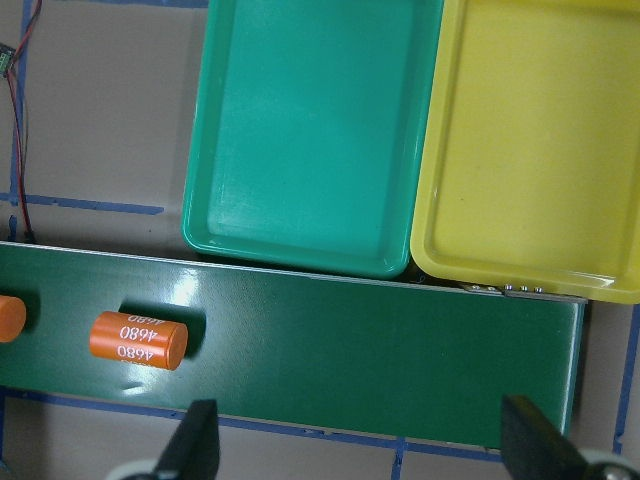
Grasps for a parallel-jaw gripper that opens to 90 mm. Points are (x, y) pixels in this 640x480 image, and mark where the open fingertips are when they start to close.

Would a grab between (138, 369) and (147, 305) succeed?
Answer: Yes

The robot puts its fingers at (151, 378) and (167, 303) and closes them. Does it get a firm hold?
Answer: Yes

